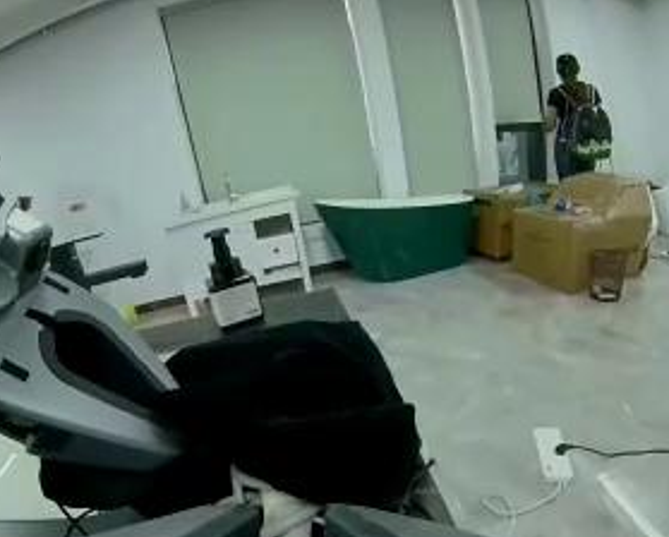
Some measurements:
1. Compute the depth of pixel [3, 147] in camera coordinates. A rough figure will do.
253 cm.
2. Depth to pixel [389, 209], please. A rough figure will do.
262 cm.
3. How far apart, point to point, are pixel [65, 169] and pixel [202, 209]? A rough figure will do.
135 cm.
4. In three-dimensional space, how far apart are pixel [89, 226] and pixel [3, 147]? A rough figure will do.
121 cm.
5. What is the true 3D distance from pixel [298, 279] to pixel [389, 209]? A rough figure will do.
96 cm.
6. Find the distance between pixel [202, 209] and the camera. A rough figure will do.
286 cm.
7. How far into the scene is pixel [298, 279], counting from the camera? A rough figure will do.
306 cm.
